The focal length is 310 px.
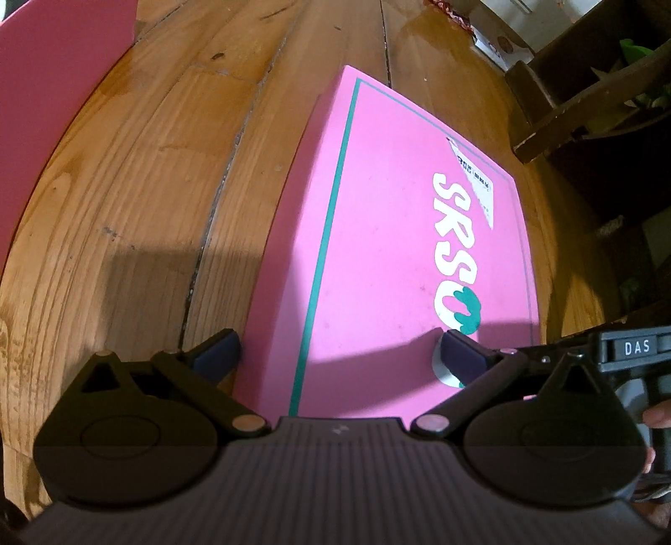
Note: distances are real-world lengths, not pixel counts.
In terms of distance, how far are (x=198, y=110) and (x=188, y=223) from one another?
0.293 ft

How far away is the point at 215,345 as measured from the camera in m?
0.112

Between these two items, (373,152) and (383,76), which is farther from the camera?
(383,76)

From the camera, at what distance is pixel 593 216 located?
0.618 metres

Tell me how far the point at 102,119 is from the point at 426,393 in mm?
247

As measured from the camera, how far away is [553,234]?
42.4 cm

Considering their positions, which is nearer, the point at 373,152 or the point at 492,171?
the point at 373,152

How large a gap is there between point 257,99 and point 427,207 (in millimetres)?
152

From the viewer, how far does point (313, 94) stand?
9.59 inches

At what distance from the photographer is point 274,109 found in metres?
0.215

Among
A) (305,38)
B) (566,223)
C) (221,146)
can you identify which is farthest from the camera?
(566,223)

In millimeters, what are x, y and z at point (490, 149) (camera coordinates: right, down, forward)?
(218, -171, 395)

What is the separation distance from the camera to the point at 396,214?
0.158 meters

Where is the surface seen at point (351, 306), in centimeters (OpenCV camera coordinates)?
(0.5, 1.5, 12.6)

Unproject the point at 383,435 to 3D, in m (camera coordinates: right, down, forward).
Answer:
(0.009, 0.034, 0.058)

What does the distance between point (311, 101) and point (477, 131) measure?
0.279 meters

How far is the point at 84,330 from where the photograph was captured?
0.111m

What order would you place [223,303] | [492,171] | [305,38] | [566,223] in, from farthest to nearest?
[566,223]
[305,38]
[492,171]
[223,303]

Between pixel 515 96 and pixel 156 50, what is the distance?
831 mm

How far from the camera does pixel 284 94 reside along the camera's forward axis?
227mm

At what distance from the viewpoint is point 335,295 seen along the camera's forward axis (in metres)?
0.125

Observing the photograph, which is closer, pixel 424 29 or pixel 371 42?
pixel 371 42

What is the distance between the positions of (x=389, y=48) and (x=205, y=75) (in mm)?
293
